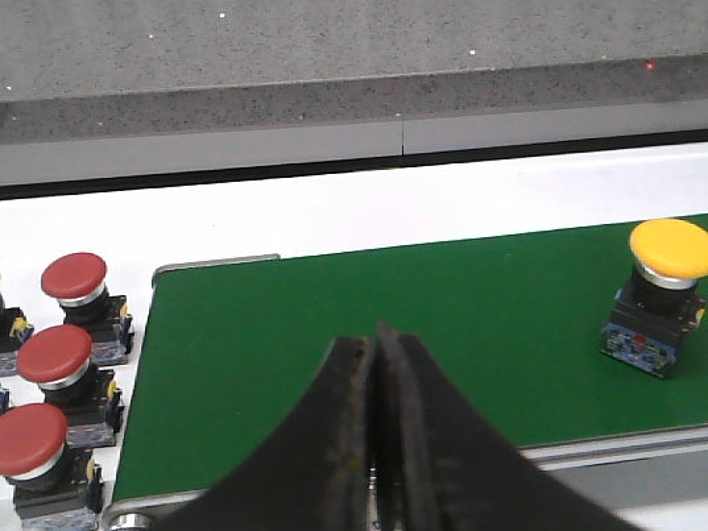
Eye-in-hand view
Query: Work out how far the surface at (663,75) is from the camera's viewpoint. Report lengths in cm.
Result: I'd say 54 cm.
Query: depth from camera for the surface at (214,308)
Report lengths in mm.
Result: Maybe 382 mm.
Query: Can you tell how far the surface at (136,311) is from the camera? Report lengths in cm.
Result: Approximately 48 cm.
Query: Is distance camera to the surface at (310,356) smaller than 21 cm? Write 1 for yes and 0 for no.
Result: 0
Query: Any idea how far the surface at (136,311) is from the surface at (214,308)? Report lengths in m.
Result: I'd say 0.12 m.
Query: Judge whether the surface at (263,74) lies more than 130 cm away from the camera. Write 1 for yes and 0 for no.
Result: 0
